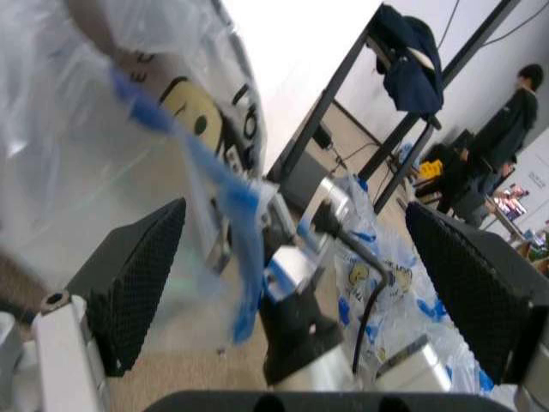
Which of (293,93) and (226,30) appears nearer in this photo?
(226,30)

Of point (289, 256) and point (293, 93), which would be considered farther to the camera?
point (293, 93)

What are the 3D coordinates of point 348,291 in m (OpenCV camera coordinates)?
(0.297, 0.238, 1.091)

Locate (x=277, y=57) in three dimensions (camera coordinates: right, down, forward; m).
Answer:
(0.010, -0.243, 0.593)

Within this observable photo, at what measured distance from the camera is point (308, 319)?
21.8 cm

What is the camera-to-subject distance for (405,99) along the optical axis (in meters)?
1.01

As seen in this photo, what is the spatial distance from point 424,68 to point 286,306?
41.03 inches

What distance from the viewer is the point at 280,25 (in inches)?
21.70

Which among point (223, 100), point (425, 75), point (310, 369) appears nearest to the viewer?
point (310, 369)

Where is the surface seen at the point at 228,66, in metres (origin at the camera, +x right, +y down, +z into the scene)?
(-0.039, -0.095, 0.245)

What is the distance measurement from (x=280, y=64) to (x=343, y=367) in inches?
20.19

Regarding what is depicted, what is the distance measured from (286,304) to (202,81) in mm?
164

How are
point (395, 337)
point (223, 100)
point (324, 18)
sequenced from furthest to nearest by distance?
1. point (395, 337)
2. point (324, 18)
3. point (223, 100)

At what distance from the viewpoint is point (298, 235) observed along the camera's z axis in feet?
0.76

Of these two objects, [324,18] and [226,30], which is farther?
[324,18]

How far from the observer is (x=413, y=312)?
0.90m

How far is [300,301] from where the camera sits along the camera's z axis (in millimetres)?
222

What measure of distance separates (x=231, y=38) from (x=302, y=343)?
7.88 inches

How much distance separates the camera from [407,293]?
3.151 ft

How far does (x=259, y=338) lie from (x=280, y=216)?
46.6 centimetres

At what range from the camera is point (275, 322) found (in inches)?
8.83

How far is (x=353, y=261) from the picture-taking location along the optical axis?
120.2 centimetres

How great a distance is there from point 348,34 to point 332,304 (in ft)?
2.17
